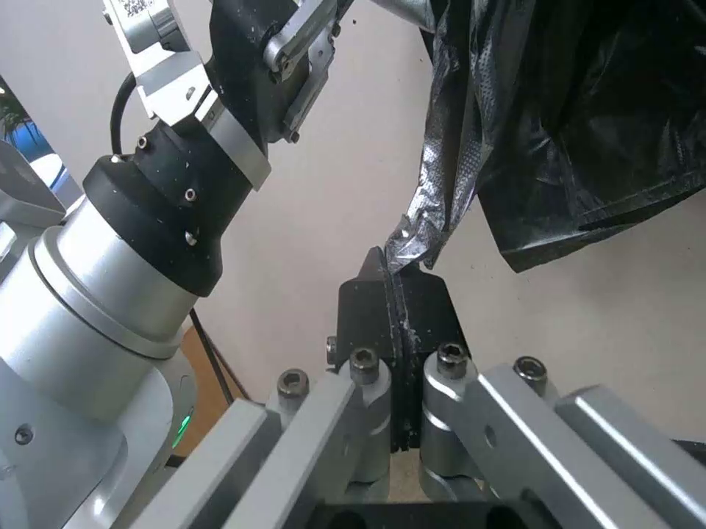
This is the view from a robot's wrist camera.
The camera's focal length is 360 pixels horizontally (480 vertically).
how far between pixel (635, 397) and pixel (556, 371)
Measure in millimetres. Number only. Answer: 97
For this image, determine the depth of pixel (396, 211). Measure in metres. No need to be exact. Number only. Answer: 0.57
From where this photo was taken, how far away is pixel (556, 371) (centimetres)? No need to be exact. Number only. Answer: 54
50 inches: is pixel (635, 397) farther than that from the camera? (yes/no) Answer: No
